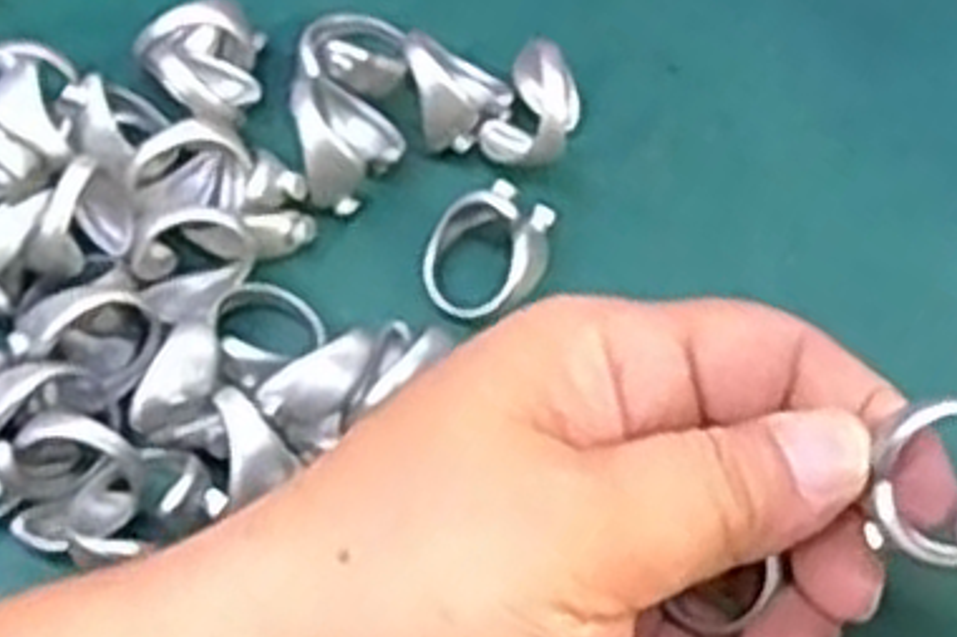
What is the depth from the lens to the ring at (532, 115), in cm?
34.2
